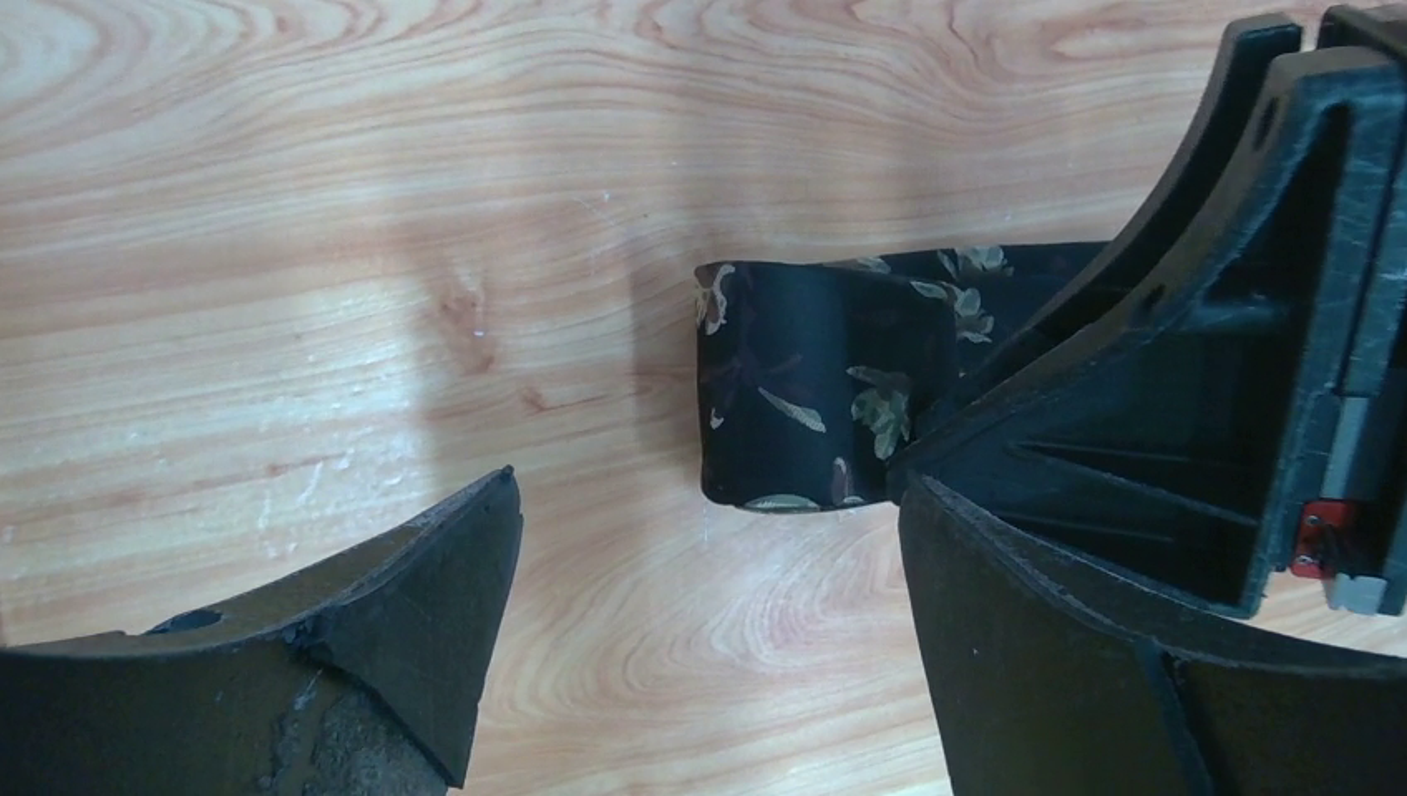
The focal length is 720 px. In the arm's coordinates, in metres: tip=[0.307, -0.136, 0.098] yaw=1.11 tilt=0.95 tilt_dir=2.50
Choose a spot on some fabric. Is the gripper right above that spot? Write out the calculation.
Fabric: at (842, 344)
Where the gripper would land: (643, 465)
Offset right in the picture ~ 0.044 m
Offset up in the picture ~ 0.035 m
Picture right, in the arm's axes = (cos(yaw), sin(yaw)) = (cos(1.11), sin(1.11)) = (0.445, 0.896)
Picture up, in the arm's axes = (-sin(yaw), cos(yaw)) = (-0.896, 0.445)
Move = offset right * picture right + offset up * picture up = 0.044 * (0.445, 0.896) + 0.035 * (-0.896, 0.445) = (-0.012, 0.055) m
New position = tip + move = (0.307, -0.136) + (-0.012, 0.055) = (0.295, -0.081) m
Distance to move = sqrt((-0.012)**2 + 0.055**2) = 0.056 m
Lined up (within 0.02 m)? 0.056 >= 0.02, so no
